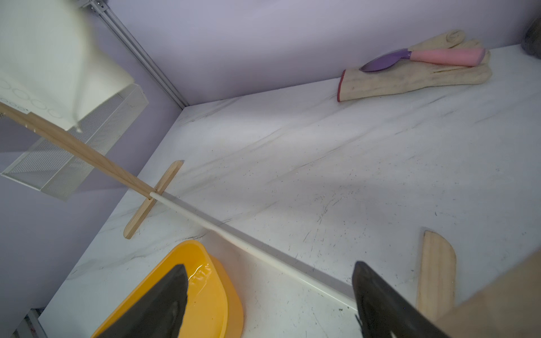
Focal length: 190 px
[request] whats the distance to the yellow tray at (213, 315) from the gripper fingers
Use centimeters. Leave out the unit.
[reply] 27.4
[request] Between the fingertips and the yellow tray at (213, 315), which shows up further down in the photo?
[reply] the yellow tray at (213, 315)
